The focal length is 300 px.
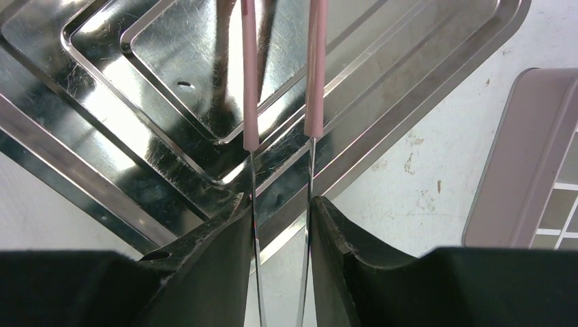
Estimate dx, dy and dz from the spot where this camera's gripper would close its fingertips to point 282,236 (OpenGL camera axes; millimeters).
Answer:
(0, -40, -83)

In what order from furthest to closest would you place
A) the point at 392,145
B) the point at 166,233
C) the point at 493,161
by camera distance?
the point at 493,161, the point at 392,145, the point at 166,233

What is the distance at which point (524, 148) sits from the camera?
0.240m

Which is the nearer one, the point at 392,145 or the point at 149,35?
the point at 149,35

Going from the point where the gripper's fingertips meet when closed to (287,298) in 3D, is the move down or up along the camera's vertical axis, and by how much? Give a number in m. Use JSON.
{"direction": "down", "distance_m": 0.098}

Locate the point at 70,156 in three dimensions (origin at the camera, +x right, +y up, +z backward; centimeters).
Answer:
(-13.4, 0.4, -18.1)

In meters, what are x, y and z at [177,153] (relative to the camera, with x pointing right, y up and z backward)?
(-0.073, 0.006, -0.199)

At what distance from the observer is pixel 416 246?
277 mm

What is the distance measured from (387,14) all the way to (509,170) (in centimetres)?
16.8

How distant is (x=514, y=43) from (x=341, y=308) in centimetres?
28.5

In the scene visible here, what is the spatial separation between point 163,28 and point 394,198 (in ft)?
0.708

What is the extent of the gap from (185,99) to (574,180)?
0.304 metres

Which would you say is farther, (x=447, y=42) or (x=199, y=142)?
(x=447, y=42)

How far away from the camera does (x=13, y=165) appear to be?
17.7cm

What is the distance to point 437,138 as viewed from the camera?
250 millimetres

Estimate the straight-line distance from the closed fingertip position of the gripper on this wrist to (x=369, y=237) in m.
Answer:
0.067

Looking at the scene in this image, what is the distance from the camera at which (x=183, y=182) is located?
20.5 centimetres

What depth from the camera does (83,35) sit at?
16.8cm

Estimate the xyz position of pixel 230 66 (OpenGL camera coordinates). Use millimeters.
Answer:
(-37, 63, -193)

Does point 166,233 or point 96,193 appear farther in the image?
point 166,233

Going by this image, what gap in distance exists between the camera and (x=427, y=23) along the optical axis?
221 millimetres

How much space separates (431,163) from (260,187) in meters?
0.150

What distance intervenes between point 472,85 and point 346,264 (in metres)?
0.246

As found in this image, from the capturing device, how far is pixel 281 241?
234mm

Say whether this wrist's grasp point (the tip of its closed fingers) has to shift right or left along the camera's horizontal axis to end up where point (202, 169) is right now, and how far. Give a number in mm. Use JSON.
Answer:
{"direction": "left", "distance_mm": 55}

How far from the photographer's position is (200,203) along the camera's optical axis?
0.212 meters

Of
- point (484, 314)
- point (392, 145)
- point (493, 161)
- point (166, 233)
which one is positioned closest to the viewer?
point (484, 314)
